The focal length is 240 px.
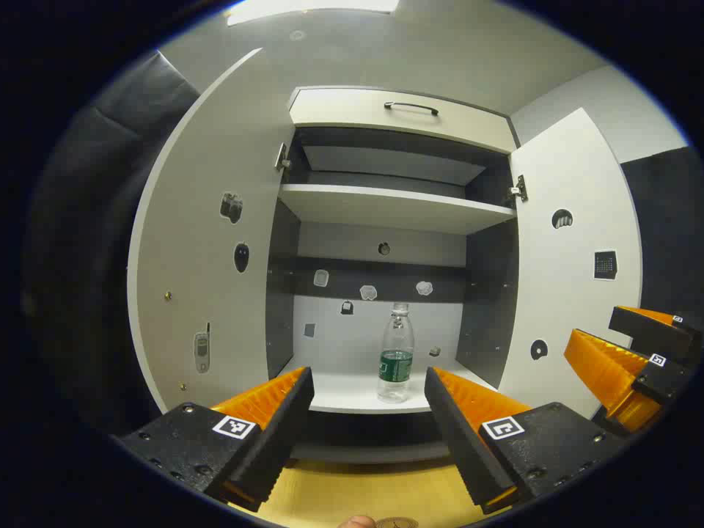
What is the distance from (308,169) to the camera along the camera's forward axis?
23.38 inches

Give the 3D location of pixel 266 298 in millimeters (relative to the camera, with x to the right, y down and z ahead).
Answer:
(-156, 69, 401)

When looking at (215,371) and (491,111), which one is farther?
(491,111)

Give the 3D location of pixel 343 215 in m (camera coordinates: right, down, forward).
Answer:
(-0.022, -0.135, 0.560)

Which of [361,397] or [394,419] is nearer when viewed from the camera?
[361,397]

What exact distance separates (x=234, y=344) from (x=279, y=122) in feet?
1.218

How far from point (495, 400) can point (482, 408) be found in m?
0.012

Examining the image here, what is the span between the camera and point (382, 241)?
0.641 meters

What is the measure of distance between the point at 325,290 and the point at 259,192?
394mm

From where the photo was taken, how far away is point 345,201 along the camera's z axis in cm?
45.5

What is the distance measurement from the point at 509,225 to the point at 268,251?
1.595 feet

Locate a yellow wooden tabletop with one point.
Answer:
(372, 494)

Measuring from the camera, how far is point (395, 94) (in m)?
0.389

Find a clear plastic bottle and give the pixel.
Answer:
[397, 355]

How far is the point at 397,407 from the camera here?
35.1 centimetres

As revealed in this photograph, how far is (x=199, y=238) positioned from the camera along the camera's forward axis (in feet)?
0.584

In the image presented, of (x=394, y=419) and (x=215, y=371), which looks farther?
(x=394, y=419)

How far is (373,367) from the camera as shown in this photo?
1.895 feet

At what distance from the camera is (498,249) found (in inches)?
18.30

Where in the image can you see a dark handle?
(412,105)
